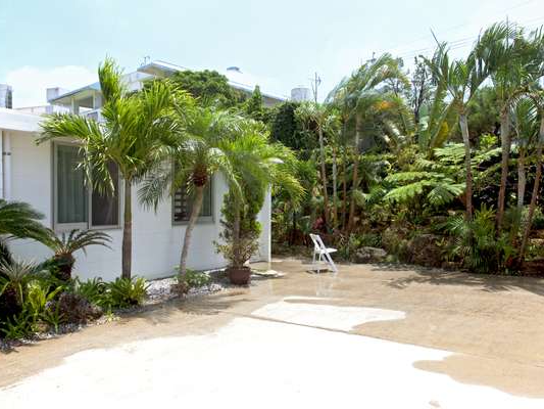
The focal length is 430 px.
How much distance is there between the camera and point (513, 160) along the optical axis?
1107cm

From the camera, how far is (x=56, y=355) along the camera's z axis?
4832mm

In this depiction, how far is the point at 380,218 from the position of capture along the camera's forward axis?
532 inches

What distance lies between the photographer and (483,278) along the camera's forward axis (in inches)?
368

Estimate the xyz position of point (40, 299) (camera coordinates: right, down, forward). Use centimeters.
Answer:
(-297, 121, 561)

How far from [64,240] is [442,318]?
6287 millimetres

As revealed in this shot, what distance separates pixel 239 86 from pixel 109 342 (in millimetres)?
27956

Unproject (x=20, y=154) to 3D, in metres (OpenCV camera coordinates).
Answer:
(-4.08, -0.81, 7.12)

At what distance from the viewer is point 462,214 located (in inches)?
464

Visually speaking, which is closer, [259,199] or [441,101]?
[259,199]

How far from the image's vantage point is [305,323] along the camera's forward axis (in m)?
6.00

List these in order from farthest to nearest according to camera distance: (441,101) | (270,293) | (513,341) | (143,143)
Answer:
(441,101) > (270,293) > (143,143) > (513,341)

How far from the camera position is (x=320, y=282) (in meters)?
9.25

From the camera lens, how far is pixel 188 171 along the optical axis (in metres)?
7.41

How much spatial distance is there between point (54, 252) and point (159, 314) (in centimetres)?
192

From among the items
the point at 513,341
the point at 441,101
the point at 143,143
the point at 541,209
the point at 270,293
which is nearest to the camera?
the point at 513,341

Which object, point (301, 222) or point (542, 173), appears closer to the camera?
point (542, 173)

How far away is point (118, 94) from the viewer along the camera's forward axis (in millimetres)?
6703

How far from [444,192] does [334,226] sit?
3638 millimetres

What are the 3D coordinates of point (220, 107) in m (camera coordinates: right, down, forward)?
(-0.98, -1.86, 8.39)

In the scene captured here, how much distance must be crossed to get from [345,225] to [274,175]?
607 cm

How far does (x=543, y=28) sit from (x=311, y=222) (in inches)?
317
